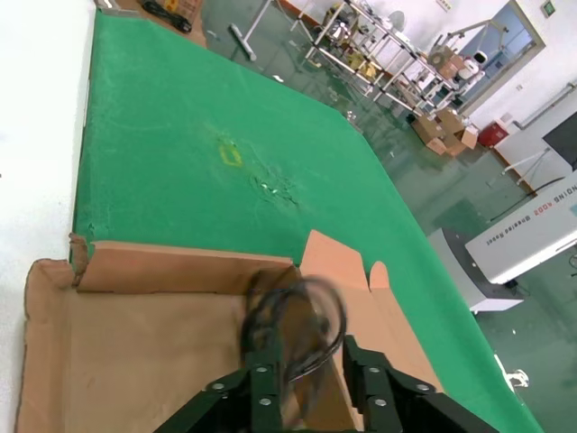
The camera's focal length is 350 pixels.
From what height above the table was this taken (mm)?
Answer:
271 millimeters.
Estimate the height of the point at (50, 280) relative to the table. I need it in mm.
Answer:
37 millimeters.
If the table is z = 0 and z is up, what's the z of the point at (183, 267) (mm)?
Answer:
43 millimeters.
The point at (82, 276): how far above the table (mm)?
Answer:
29 millimeters.
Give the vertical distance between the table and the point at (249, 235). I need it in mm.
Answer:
0 millimeters.
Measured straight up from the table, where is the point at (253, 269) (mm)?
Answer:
43 millimeters.
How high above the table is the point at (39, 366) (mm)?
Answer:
33 millimeters.
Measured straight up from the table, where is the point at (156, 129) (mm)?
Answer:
0 millimeters.
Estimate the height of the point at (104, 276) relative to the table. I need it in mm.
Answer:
31 millimeters.
